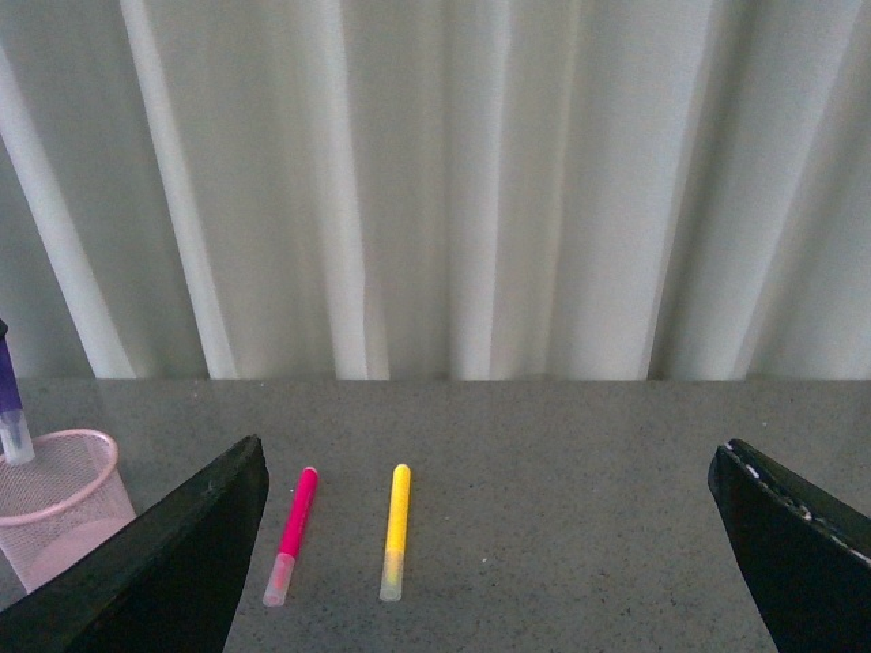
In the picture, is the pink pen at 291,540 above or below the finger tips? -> Below
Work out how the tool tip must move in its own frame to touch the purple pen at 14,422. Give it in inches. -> Left by 12.4 inches, down by 7.2 inches and forward by 9.0 inches
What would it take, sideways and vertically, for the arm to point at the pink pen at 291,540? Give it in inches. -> Left by 4.9 inches and down by 11.4 inches
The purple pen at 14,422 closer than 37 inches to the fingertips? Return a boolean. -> True
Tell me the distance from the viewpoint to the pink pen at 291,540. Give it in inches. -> 17.0 inches
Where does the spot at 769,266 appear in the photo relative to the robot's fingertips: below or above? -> Above
